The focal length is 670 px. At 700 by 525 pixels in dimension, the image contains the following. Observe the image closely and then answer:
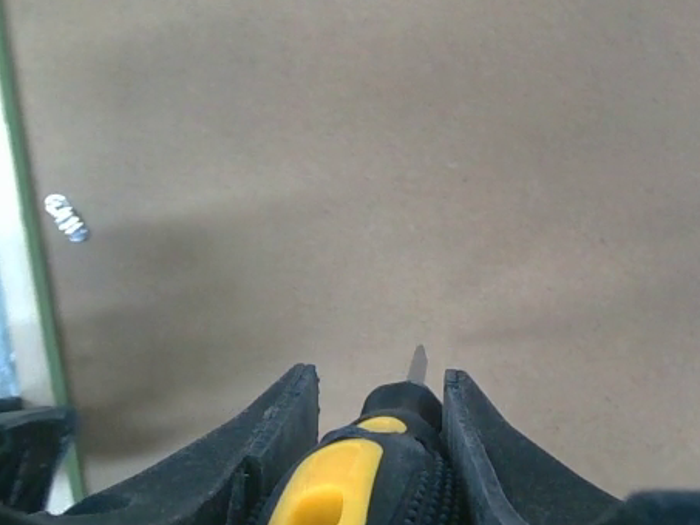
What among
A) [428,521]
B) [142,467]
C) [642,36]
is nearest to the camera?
[428,521]

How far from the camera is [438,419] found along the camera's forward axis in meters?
0.13

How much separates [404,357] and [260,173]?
103 millimetres

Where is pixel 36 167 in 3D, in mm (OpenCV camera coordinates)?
(-138, -42, 311)

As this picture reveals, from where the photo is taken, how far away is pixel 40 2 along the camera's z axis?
307 mm

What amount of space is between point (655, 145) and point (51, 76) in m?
0.27

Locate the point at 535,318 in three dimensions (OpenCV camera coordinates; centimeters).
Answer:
(8.4, 2.5, 29.6)

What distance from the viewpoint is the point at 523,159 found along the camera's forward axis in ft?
0.97

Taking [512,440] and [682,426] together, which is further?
[682,426]

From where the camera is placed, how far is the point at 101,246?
309 millimetres

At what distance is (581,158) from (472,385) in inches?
7.79

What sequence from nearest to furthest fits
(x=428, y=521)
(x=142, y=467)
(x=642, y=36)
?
(x=428, y=521) < (x=642, y=36) < (x=142, y=467)

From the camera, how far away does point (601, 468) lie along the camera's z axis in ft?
0.97

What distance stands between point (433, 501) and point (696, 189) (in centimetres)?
25.9

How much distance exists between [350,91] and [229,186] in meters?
0.07

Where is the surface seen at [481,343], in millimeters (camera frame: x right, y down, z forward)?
(60, 37, 298)

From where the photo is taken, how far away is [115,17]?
0.998ft

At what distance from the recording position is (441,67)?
0.964ft

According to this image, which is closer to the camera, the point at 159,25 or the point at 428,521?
the point at 428,521

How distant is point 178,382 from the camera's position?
1.015ft

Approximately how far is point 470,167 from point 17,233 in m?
0.20

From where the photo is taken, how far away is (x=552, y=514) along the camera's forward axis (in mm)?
68
